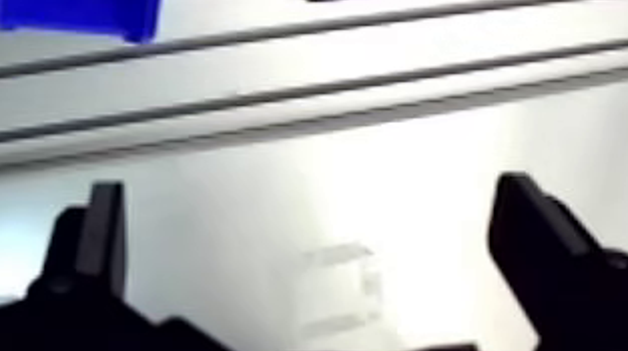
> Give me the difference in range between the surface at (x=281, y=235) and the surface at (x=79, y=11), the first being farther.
Roughly 152 mm.
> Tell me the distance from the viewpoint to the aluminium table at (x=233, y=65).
Roughly 553 mm.
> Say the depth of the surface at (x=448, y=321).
Roughly 730 mm.
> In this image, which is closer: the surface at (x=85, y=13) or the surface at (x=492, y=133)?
The surface at (x=85, y=13).
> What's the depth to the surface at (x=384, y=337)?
Roughly 716 mm.
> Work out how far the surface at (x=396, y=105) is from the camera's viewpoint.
Roughly 609 mm.
